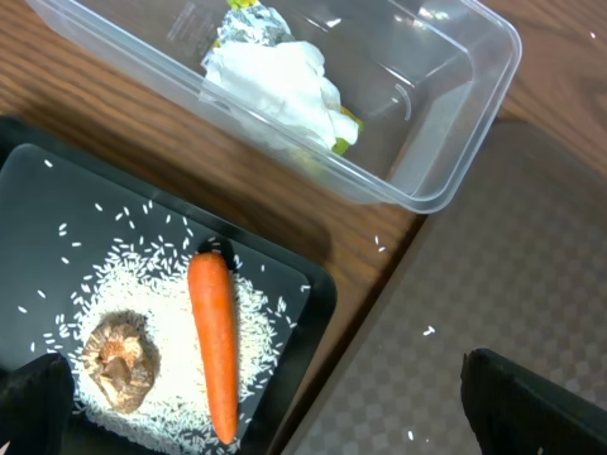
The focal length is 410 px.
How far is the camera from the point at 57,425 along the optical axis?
0.277 ft

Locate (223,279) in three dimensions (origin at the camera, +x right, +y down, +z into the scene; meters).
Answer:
(-0.057, 0.037, 0.286)

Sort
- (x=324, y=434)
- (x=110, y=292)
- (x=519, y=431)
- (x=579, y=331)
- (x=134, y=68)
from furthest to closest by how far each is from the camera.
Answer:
1. (x=579, y=331)
2. (x=324, y=434)
3. (x=110, y=292)
4. (x=134, y=68)
5. (x=519, y=431)

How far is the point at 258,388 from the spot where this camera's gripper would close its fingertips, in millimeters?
241

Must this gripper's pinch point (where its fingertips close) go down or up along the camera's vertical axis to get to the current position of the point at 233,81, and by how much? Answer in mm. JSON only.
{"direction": "up", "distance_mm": 134}

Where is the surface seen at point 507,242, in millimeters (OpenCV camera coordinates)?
(173, 12, 366)

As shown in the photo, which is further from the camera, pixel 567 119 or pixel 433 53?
pixel 567 119

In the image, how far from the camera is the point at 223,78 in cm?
27.8

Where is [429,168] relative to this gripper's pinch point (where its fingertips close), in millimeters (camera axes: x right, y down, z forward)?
(92, -73, 185)

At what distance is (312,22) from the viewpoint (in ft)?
1.10

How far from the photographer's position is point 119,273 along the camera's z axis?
296 mm

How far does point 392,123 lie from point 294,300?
167 millimetres

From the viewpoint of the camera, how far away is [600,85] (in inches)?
15.50

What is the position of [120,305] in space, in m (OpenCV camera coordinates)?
(-0.136, 0.058, 0.295)

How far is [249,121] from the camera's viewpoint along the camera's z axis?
253 millimetres

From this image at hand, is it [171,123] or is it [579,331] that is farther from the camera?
[579,331]

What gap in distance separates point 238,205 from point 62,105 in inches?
6.05

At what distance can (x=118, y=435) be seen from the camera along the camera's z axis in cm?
29.2

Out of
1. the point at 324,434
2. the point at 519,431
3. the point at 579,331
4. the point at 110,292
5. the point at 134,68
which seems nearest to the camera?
the point at 519,431

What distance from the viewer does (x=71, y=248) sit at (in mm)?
290

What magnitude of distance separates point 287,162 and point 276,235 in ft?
0.19

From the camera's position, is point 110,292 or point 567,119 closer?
point 110,292

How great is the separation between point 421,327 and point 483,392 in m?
0.27

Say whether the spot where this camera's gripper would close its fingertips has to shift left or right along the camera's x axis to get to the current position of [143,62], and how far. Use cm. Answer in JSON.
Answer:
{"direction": "left", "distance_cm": 8.0}

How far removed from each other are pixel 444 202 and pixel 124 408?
25.4 centimetres

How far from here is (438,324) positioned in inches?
13.75

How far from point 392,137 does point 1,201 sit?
30.7 cm
